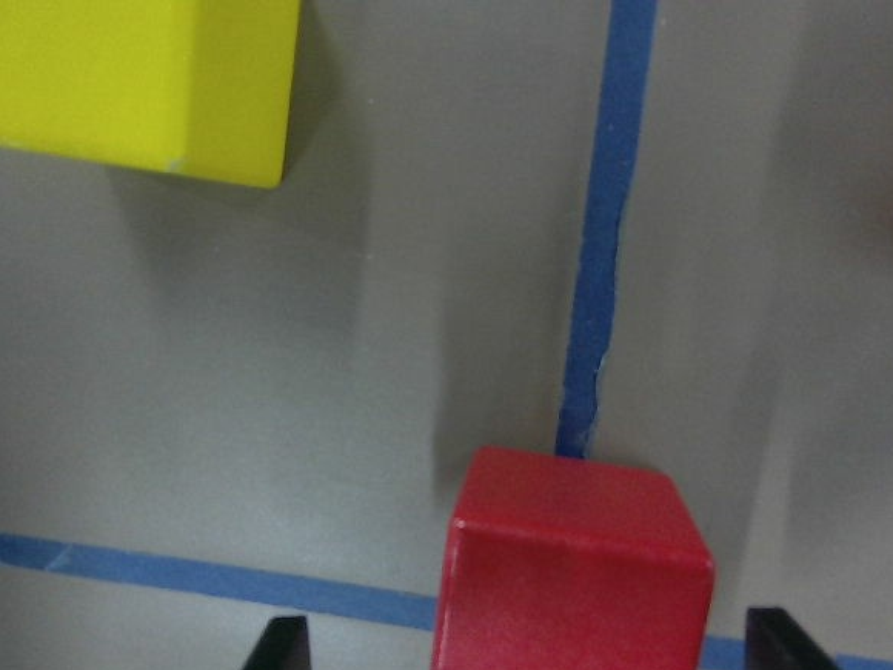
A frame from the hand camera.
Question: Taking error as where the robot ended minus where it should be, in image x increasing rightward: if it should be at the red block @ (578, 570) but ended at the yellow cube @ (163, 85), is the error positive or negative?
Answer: Negative.

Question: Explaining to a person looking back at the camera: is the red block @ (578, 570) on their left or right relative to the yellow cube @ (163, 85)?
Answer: Left.

